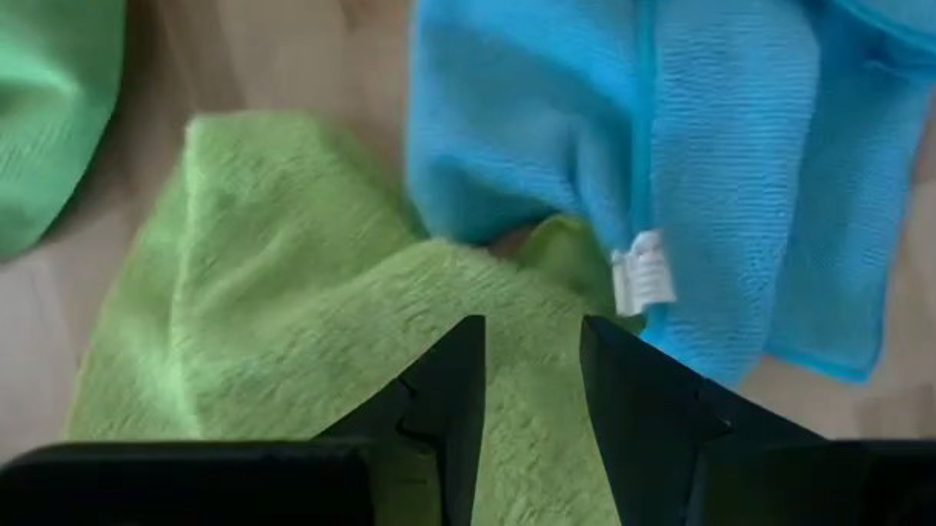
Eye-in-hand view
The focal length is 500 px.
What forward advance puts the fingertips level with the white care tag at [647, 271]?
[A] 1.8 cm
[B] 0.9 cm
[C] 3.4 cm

[C] 3.4 cm

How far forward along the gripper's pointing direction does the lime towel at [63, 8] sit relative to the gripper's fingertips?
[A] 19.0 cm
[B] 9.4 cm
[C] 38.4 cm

[B] 9.4 cm

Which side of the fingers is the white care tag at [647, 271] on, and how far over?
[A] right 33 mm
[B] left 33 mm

[A] right 33 mm

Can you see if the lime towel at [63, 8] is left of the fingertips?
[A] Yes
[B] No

[A] Yes

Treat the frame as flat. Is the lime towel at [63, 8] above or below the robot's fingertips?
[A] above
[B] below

[A] above

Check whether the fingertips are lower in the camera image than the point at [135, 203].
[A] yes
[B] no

[A] yes

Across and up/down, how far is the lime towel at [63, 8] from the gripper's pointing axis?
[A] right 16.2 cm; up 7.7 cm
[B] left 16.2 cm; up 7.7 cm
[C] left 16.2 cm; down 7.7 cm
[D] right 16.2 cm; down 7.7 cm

[B] left 16.2 cm; up 7.7 cm

